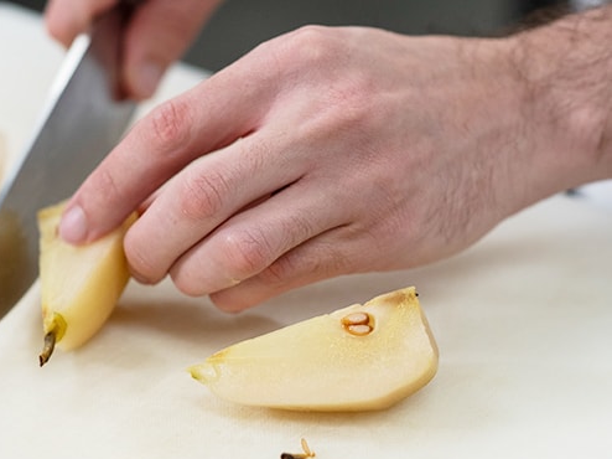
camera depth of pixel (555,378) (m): 0.60
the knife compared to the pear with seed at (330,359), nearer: pear with seed
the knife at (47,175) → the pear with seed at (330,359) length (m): 0.17
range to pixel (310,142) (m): 0.61
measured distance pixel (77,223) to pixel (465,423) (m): 0.16
